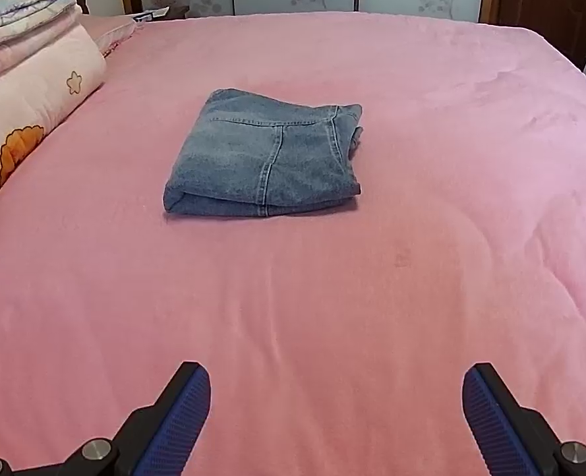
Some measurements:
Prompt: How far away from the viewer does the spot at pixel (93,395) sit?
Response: 377 mm

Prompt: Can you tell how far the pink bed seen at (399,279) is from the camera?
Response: 461 mm

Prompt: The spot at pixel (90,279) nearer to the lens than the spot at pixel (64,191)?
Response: yes

